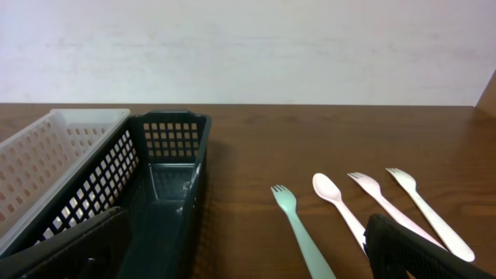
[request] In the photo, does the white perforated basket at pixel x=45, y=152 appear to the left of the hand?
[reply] Yes
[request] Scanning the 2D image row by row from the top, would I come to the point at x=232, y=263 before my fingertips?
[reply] No
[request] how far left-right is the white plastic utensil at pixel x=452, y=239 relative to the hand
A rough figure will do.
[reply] Right: 23 cm
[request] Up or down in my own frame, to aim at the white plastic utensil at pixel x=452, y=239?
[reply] Down
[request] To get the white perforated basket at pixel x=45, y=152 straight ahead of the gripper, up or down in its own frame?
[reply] Down
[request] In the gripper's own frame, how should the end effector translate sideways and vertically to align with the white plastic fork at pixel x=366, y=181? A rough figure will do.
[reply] Right: 17 cm and down: 14 cm
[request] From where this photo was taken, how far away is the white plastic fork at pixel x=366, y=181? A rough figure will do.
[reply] ~37 cm
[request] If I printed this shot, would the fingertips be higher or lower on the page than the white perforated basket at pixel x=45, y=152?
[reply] Lower
